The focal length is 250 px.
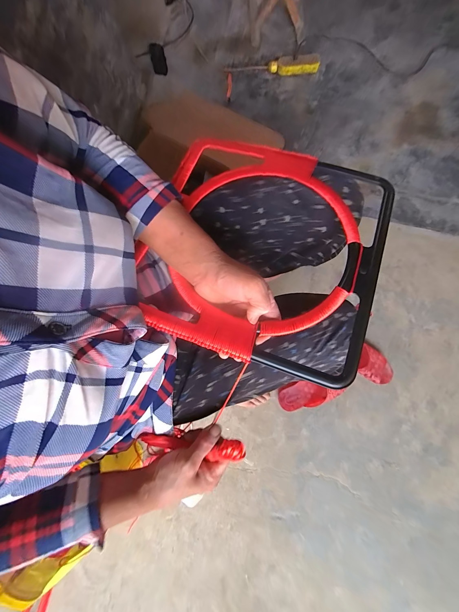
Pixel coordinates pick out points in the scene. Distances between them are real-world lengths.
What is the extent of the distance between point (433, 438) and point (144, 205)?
3.124ft

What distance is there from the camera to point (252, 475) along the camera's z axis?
28.10 inches

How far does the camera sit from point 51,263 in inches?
7.84

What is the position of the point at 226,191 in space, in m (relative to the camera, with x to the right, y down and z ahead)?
(-0.005, -0.174, 0.373)

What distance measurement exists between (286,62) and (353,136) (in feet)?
1.28

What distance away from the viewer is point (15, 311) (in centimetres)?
17.4

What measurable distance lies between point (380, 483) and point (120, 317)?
84.2 centimetres

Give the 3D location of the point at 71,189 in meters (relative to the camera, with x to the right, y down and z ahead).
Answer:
(-0.143, -0.106, 0.222)

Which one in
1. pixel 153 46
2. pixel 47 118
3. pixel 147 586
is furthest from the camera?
pixel 153 46

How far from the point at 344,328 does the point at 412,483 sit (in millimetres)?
634

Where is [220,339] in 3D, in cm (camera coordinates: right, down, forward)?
(-1.1, 4.1, 30.4)

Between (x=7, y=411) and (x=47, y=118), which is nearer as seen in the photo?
(x=7, y=411)

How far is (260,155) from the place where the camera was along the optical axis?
39.4cm

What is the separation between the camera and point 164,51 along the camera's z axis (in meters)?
0.92

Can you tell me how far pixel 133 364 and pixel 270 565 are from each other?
2.534 ft

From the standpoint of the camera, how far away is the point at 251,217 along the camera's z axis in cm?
37.0

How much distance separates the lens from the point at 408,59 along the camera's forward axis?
41.14 inches

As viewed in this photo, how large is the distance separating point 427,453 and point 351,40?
1551 millimetres

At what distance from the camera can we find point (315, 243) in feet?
1.34

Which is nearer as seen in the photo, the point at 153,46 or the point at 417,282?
the point at 417,282

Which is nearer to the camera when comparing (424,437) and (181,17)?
(424,437)

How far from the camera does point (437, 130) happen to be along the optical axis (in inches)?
36.61

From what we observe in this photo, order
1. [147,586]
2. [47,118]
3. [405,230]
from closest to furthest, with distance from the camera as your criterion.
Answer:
[47,118] < [147,586] < [405,230]
